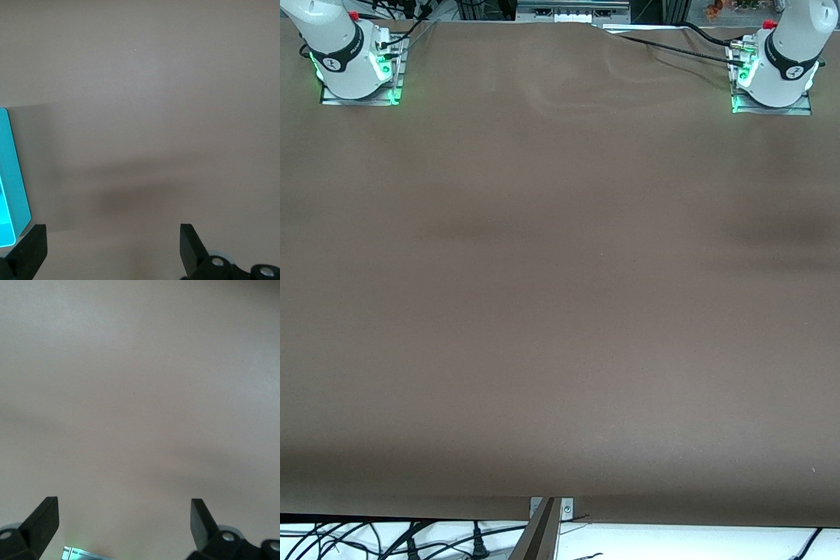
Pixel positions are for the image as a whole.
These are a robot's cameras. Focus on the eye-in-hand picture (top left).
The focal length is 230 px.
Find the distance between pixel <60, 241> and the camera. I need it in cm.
around 59.7 centimetres

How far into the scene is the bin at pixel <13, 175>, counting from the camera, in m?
around 0.519 metres

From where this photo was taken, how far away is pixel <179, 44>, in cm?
around 54.0 centimetres

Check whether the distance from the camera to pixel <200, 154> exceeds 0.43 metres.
yes

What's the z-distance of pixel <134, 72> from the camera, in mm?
around 544 millimetres

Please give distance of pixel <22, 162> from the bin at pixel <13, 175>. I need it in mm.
around 52 millimetres

